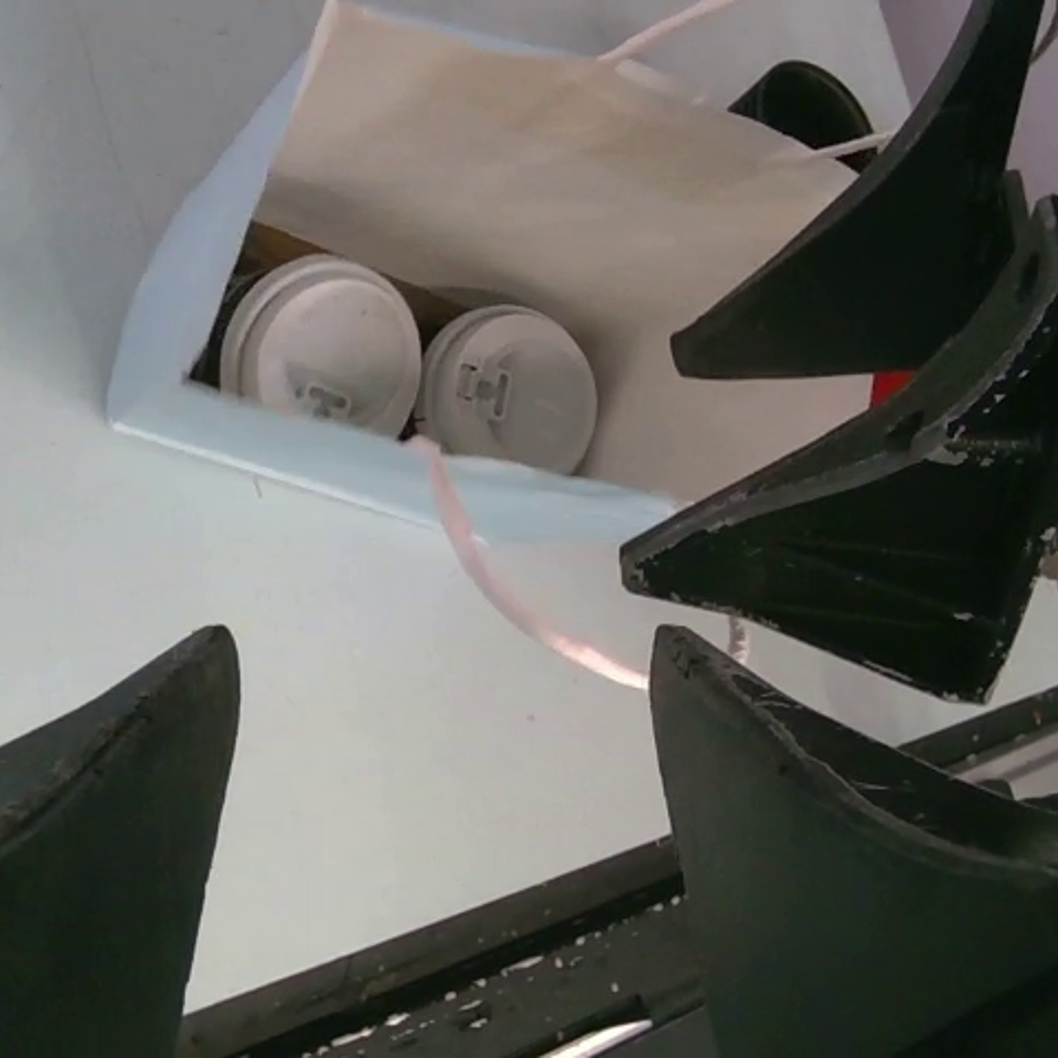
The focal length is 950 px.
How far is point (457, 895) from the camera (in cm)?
49.3
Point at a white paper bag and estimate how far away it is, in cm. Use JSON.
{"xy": [497, 166], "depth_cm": 40.2}
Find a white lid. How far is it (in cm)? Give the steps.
Location: (320, 351)
Opposite edges: (233, 317), (420, 359)
Span in pixels = √((420 − 233)² + (359 − 317)²) = 192 px
True span ≈ 8.4 cm
Depth = focal length × true span ÷ span in pixels = 950 × 8.4 ÷ 192 = 41.6 cm
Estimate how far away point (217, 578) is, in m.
0.47
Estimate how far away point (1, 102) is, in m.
0.48
